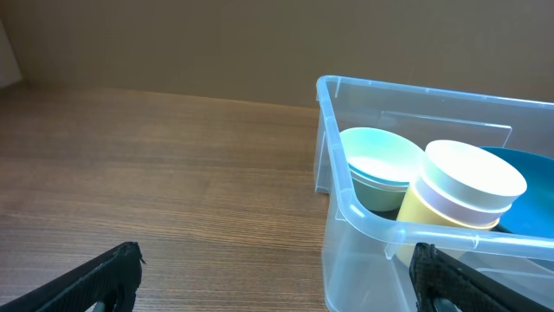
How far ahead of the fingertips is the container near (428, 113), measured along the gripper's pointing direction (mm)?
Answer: around 304 mm
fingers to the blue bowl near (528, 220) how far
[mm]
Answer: around 392 mm
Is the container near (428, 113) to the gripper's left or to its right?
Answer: right
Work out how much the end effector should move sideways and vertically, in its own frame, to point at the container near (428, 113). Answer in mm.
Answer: 209 mm to the right; 45 mm down
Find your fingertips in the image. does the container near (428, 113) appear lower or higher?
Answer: higher
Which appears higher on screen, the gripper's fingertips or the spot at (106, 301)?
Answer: the gripper's fingertips
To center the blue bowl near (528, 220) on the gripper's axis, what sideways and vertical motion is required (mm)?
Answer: 304 mm to the right; 146 mm down
